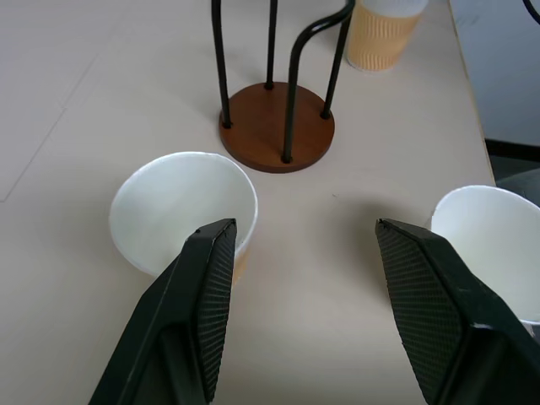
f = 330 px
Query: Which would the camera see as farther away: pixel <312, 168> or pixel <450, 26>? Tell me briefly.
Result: Probably pixel <450, 26>.
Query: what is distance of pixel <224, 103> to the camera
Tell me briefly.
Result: I'd say 27.0 cm.
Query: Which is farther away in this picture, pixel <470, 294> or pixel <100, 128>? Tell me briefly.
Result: Looks like pixel <100, 128>.
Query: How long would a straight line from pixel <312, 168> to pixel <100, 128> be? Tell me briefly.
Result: Best guess: 19.6 cm.
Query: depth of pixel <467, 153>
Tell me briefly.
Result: Close to 30.4 cm.
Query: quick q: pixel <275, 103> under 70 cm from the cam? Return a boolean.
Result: True
